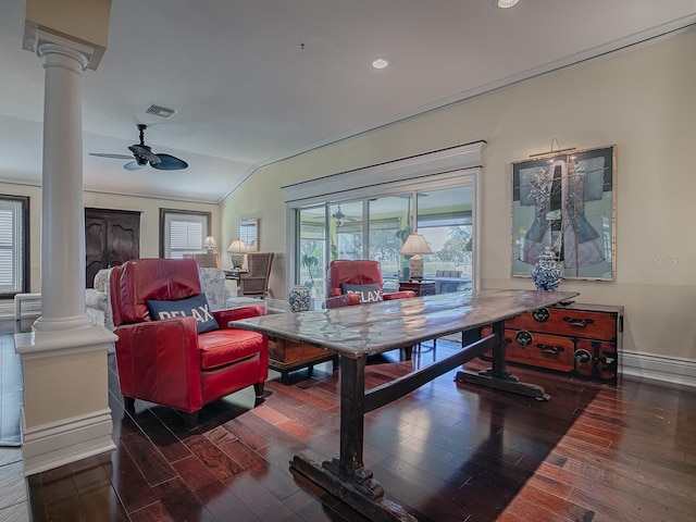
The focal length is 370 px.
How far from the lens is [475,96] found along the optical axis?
4293 mm

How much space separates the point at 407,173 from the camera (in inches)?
199

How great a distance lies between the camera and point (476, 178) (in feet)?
14.1

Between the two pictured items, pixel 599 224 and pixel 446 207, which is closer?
pixel 599 224

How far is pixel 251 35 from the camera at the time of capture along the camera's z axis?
3215 mm

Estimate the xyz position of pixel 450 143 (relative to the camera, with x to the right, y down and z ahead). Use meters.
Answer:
(1.28, -1.47, 4.57)

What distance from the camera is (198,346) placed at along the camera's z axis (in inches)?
94.7

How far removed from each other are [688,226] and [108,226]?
9.13 metres

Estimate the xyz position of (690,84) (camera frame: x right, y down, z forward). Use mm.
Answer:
(2862, -1479, 3062)

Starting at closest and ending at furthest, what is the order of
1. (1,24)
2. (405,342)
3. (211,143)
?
(405,342) → (1,24) → (211,143)

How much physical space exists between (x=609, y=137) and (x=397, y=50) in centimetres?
216

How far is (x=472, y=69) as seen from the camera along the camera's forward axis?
378 cm

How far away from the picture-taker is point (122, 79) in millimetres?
4066

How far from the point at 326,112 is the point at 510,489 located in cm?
464

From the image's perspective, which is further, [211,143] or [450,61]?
[211,143]

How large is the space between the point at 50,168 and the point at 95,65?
0.80 m

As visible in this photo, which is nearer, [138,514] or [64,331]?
[138,514]

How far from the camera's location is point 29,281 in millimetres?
6988

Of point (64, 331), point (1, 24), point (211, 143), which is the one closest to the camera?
point (64, 331)

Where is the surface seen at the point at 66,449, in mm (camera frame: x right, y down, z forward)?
(-1536, 1031, 1999)

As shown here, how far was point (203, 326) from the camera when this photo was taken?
9.58ft

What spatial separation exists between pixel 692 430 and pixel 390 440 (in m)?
1.92

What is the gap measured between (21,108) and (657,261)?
304 inches
